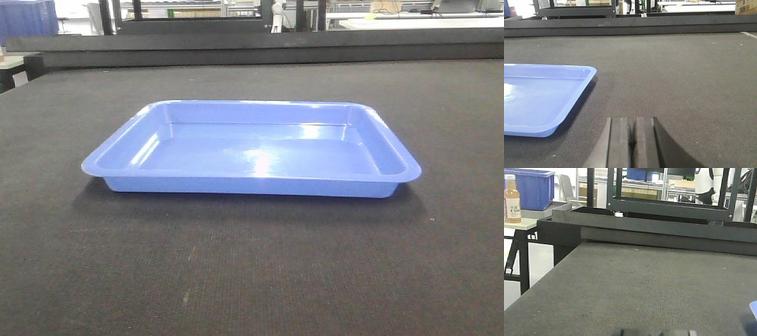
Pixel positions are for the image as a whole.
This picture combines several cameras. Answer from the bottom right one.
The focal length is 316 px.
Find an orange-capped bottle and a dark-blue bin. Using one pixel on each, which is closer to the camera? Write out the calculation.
Orange-capped bottle: pixel (512, 199), depth ≈ 123.8 cm
Dark-blue bin: pixel (536, 188), depth ≈ 136.7 cm
Comparison: 123.8 < 136.7
Answer: orange-capped bottle
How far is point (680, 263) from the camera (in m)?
0.846
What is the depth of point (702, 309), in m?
0.572
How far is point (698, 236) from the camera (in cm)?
96.6
